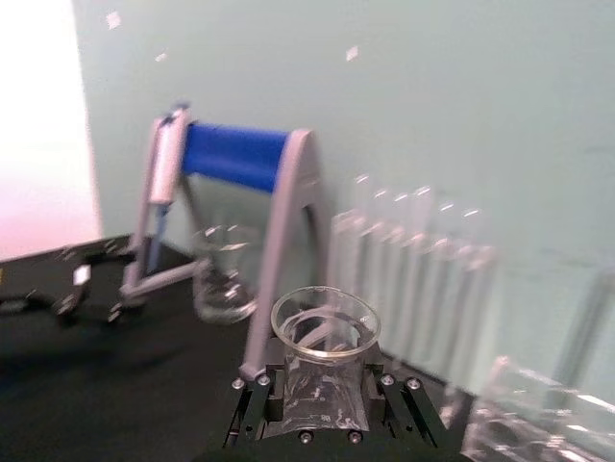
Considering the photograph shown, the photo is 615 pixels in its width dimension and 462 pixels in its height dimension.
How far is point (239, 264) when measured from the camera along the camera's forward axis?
55.8 centimetres

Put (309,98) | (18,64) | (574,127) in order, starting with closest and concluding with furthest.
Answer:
1. (574,127)
2. (309,98)
3. (18,64)

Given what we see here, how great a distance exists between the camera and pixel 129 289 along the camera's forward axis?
580mm

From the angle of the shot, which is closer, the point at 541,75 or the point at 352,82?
the point at 541,75

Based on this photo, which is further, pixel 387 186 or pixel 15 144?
pixel 15 144

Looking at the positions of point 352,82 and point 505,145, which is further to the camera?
point 352,82

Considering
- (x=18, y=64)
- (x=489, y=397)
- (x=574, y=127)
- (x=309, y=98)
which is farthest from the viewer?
(x=18, y=64)

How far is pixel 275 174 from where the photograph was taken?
1.358 ft

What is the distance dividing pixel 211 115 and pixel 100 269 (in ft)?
1.100

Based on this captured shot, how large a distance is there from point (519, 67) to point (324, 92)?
0.712ft

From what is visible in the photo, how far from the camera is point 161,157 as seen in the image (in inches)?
19.88

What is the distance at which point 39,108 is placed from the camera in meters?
0.862

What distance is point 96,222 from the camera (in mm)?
1021

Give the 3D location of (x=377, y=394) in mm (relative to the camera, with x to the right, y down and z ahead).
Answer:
(26, 60, 138)

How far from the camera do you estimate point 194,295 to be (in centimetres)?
59.8

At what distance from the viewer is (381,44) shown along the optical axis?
40.5 centimetres

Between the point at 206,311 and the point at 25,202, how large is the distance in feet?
2.187

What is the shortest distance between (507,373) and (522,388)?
0.017 meters

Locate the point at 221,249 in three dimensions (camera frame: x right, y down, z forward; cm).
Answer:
(-10.9, 2.4, 49.3)

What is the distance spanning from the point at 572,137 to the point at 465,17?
14.4 centimetres

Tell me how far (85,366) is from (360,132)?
0.419 meters

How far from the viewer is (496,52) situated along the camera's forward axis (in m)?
0.336

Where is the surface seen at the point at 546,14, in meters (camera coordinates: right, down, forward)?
(0.197, -0.177, 0.307)
